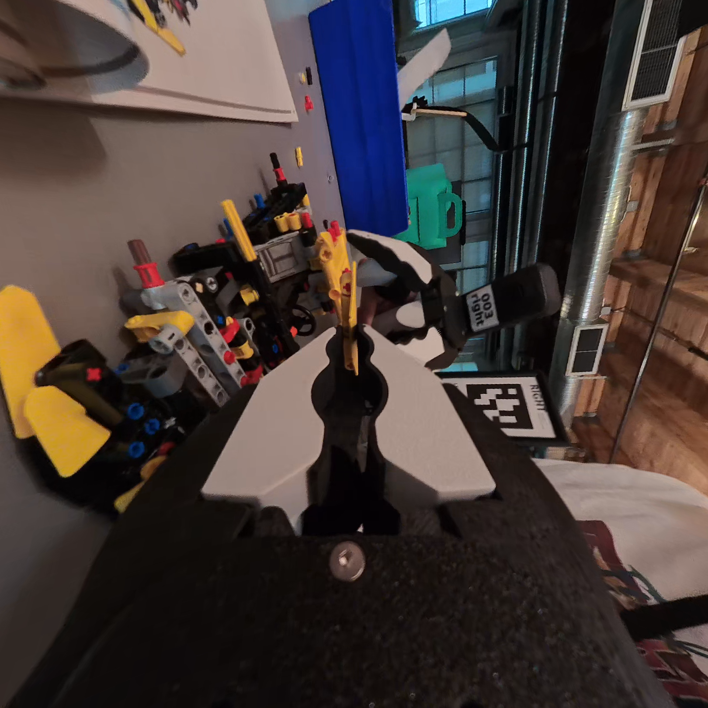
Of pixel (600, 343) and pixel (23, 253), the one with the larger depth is pixel (600, 343).
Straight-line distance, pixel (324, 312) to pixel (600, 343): 4362 mm.
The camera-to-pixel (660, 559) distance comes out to 262 mm.
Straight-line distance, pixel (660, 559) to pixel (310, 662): 381 mm.
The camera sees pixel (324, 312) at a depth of 218 mm.
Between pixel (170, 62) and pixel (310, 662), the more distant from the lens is pixel (170, 62).
